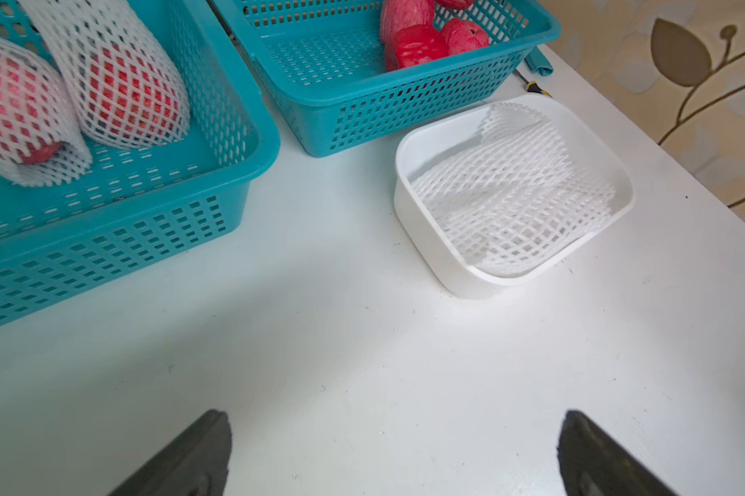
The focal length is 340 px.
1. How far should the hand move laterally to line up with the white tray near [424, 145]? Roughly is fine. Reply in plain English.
It's 3 cm to the right.
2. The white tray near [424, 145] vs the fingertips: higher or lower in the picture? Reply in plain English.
In the picture, the white tray near [424, 145] appears higher than the fingertips.
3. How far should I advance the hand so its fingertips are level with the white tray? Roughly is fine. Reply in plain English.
Roughly 27 cm ahead of the tips.
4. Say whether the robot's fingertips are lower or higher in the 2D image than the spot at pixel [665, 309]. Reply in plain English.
In the 2D image, the robot's fingertips appear lower than the spot at pixel [665, 309].
